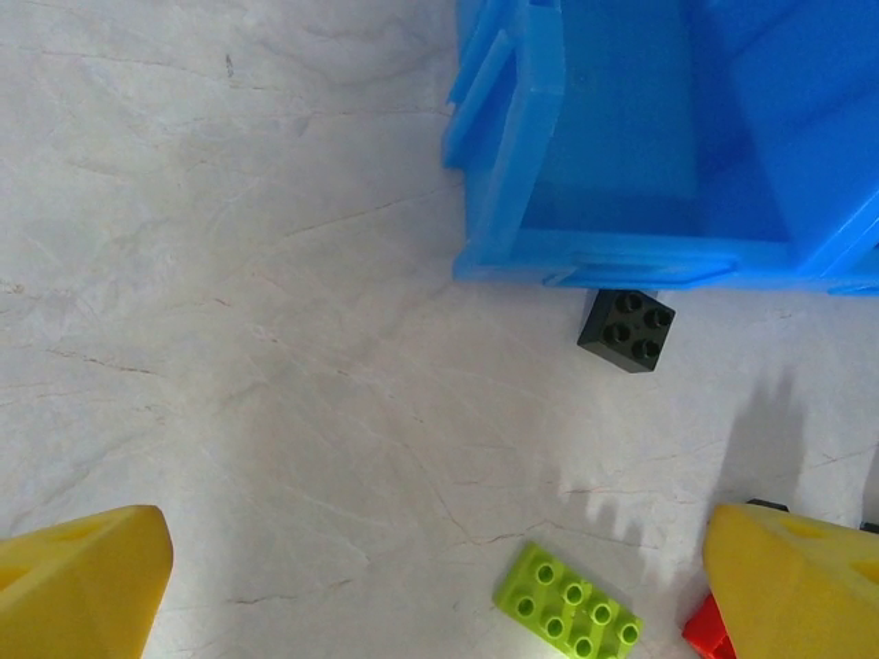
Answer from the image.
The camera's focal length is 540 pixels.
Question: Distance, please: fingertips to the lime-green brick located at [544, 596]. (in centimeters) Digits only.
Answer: 16.8

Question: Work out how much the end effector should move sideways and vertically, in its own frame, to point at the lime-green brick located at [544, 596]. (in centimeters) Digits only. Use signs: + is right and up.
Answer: 4.8, -13.3

